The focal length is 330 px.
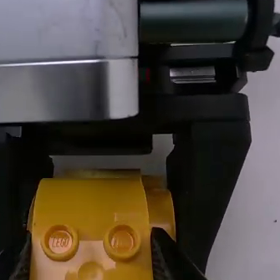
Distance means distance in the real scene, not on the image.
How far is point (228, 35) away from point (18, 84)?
0.192 feet

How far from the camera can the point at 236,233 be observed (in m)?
0.156

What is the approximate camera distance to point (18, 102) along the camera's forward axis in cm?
7.3

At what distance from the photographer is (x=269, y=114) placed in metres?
0.199

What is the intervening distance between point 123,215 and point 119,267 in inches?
0.57

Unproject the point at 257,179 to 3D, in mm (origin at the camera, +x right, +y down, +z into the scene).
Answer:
(58, 19, 173)

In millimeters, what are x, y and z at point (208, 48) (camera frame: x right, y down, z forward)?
(22, -30, 111)

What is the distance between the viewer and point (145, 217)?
0.318 feet

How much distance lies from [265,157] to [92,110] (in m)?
0.131

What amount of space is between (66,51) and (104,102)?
0.014 metres

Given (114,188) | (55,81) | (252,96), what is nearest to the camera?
(55,81)

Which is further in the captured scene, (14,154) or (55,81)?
(14,154)

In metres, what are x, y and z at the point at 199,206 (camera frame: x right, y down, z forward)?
(0.019, 0.021, 0.111)

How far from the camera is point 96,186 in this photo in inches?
4.02

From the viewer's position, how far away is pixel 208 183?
110 millimetres

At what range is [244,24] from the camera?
92 mm

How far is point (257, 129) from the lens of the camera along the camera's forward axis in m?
0.193

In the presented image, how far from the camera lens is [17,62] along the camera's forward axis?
7.0 cm

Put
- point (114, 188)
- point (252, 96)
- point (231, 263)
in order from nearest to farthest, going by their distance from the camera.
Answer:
1. point (114, 188)
2. point (231, 263)
3. point (252, 96)

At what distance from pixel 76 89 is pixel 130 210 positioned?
42 millimetres

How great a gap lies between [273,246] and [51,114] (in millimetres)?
123

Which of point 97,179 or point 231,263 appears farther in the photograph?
point 231,263

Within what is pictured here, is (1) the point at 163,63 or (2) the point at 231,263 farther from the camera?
(2) the point at 231,263
